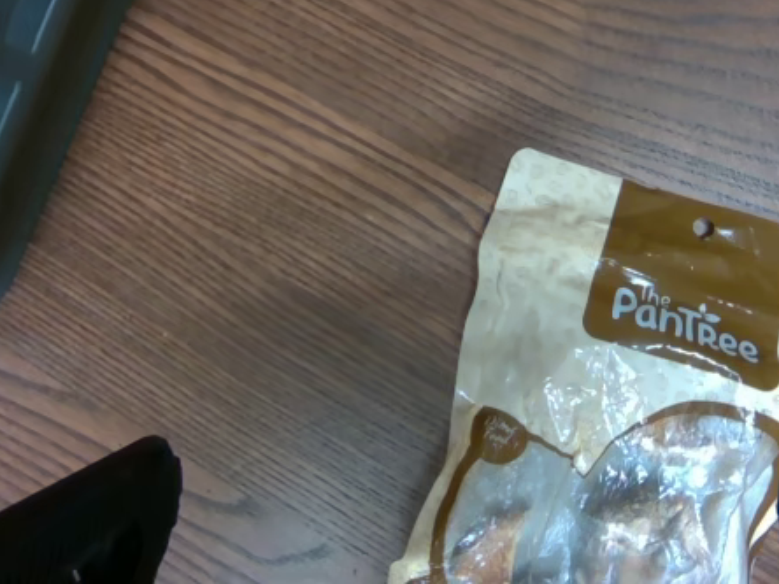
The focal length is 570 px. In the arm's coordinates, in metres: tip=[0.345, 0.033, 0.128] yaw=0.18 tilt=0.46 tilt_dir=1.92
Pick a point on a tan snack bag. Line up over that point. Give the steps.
Tan snack bag: pixel (685, 330)
Where the gripper would land: (493, 359)
Error right in the picture ≈ 0.066 m
Error up in the picture ≈ 0.013 m
Picture right, in the arm's axes = (cos(yaw), sin(yaw)) = (cos(0.18), sin(0.18)) = (0.984, 0.179)
Picture up, in the arm's axes = (-sin(yaw), cos(yaw)) = (-0.179, 0.984)
Move = error right · picture right + error up · picture up = 0.066 · (0.984, 0.179) + 0.013 · (-0.179, 0.984) = (0.063, 0.025) m
Goal = tip + move = (0.345, 0.033) + (0.063, 0.025) = (0.408, 0.058) m
Distance to move = √(0.063² + 0.025²) = 0.068 m
Lined up already (within 0.02 m)? 0.068 ≥ 0.02, so no
